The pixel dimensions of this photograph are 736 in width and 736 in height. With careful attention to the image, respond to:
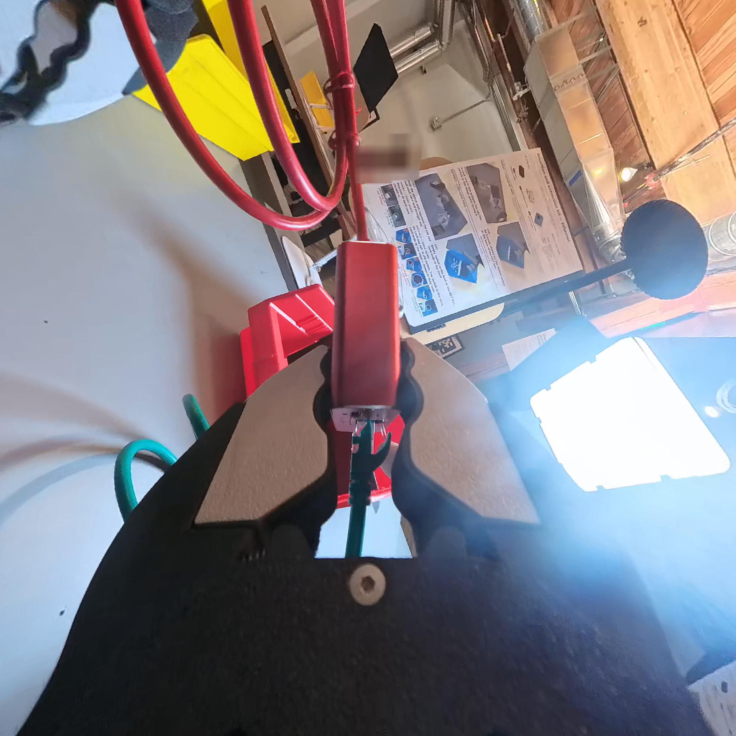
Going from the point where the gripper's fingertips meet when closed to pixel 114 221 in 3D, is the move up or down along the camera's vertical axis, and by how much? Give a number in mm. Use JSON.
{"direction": "up", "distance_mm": 102}

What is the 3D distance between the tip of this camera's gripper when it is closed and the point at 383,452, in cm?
5.0

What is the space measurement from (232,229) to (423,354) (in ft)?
1.29

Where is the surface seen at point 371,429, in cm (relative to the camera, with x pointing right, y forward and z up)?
(0.1, 11.4, -2.3)

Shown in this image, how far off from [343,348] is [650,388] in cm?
55.2

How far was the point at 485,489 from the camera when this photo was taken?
69 mm

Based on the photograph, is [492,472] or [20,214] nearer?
[492,472]

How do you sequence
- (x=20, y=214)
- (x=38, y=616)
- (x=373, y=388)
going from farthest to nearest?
1. (x=20, y=214)
2. (x=38, y=616)
3. (x=373, y=388)

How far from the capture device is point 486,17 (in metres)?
3.52

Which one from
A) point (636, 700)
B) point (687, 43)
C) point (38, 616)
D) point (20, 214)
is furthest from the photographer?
point (687, 43)

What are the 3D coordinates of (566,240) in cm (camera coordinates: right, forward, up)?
(43.2, 67.3, 27.9)

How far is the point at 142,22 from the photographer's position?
0.08 metres

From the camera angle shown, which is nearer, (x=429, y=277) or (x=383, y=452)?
(x=383, y=452)

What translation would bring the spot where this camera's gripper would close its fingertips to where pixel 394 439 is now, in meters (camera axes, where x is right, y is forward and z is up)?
(0.042, 0.347, -0.123)

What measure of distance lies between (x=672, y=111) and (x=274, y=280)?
11.739 ft

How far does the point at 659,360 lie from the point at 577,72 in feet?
11.77

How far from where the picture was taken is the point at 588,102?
2634mm

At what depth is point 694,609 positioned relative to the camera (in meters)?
0.94

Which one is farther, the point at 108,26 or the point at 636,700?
the point at 108,26

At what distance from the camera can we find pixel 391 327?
0.11 meters

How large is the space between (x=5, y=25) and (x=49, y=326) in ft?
0.50

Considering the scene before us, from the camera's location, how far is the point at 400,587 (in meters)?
0.05

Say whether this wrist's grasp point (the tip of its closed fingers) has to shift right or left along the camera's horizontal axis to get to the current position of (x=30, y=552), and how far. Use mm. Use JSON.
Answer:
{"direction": "left", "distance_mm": 142}

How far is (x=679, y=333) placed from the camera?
87.61 inches

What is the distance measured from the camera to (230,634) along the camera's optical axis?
0.145ft

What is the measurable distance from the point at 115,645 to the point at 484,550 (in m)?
0.06

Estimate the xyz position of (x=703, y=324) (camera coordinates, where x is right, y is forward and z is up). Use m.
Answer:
(2.410, 2.218, 0.315)
